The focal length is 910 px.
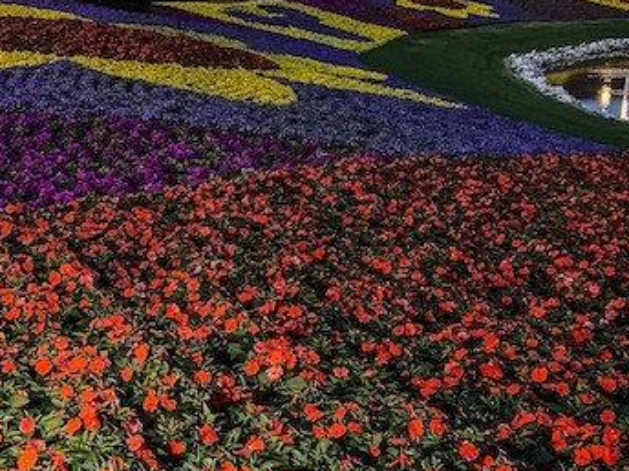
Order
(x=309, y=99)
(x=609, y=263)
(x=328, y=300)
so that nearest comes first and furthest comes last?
1. (x=328, y=300)
2. (x=609, y=263)
3. (x=309, y=99)

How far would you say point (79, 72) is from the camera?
13176mm

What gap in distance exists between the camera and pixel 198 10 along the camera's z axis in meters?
26.4

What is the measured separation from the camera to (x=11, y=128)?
1035 cm

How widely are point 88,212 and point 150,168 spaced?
155 cm

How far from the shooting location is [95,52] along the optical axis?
50.2 feet

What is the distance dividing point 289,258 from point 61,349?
2.52 m

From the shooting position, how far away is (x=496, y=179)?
10.8 m

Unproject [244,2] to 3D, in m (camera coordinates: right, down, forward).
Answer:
(-2.44, -8.11, 31.15)

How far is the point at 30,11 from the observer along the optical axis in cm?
1892

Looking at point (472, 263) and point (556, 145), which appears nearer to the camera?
point (472, 263)

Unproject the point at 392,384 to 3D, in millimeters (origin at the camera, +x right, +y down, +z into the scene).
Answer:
(456, 906, 5752)

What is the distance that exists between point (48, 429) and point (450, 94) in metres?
16.2

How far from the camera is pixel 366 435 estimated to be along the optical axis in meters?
5.14

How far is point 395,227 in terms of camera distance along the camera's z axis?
28.9ft

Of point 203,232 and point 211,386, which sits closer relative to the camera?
point 211,386

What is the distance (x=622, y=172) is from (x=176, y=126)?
18.0 feet

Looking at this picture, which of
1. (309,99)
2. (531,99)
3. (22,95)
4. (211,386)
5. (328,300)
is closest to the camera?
(211,386)

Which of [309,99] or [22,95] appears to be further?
[309,99]

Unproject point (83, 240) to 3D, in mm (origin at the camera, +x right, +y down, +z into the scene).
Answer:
(-1965, 44, 7548)

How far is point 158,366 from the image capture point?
17.8ft

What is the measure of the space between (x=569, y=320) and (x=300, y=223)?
8.49 feet

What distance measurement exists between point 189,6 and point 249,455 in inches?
955
